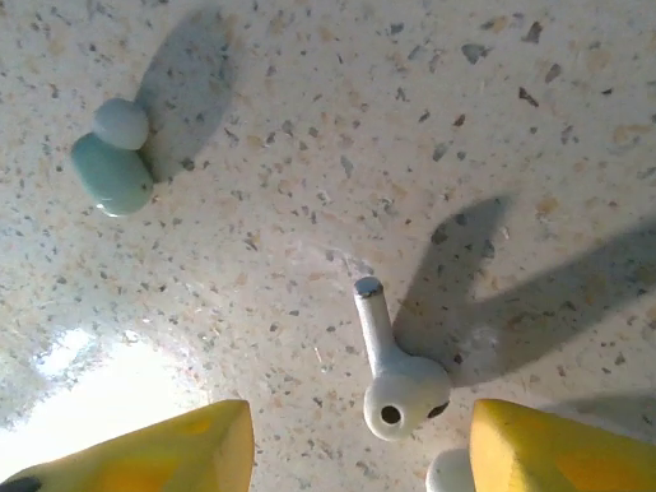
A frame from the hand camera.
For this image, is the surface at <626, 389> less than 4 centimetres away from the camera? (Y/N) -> N
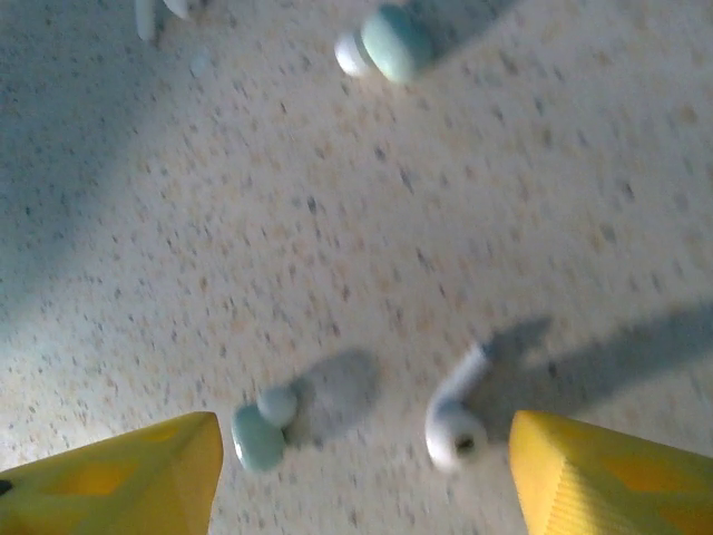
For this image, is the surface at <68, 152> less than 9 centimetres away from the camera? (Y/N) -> N
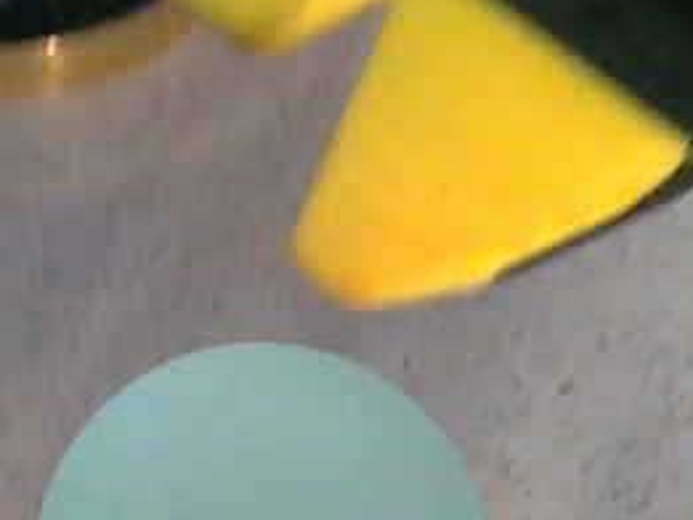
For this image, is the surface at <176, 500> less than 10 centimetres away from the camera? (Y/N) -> Y
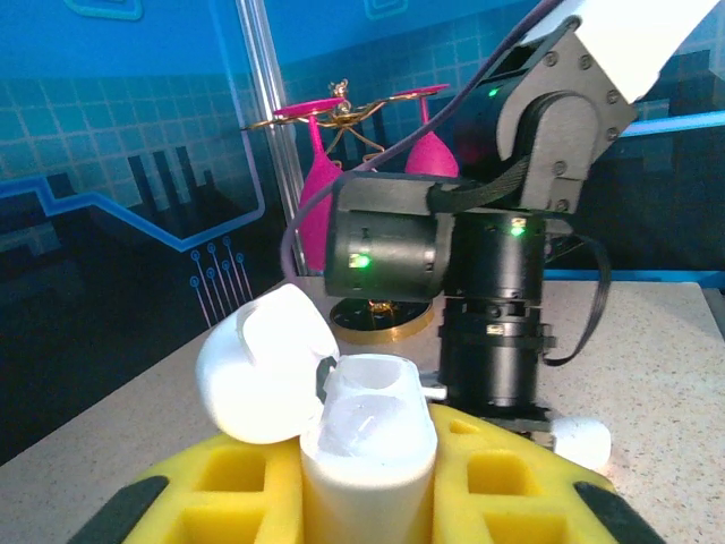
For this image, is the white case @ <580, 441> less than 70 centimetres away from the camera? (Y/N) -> Y
